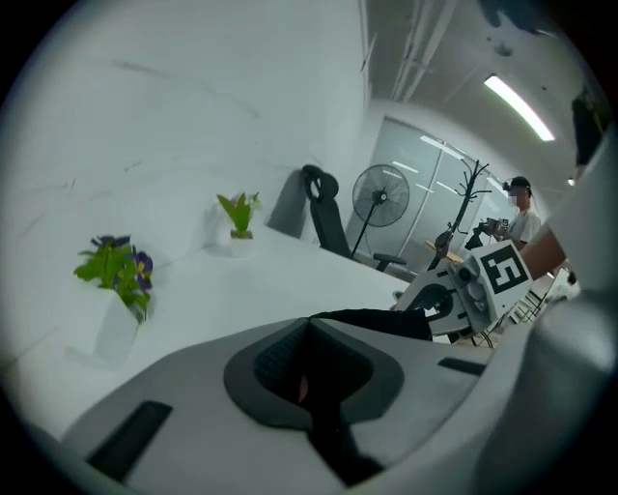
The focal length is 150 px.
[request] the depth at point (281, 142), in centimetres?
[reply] It's about 40.8 centimetres away.
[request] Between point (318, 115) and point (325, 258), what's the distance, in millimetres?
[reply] That's roughly 642 millimetres.
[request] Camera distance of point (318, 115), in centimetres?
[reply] 52.8 centimetres.
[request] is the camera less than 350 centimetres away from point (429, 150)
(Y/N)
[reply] Y
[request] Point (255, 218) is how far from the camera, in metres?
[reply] Roughly 0.460 metres.
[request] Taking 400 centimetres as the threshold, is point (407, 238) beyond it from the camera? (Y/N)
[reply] N
